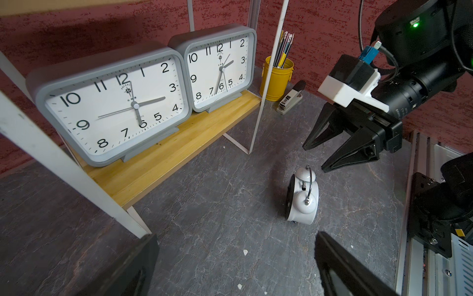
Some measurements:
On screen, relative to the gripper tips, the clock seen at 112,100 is higher.
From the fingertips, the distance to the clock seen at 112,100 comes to 189 millimetres.
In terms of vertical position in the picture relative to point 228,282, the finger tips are further up.
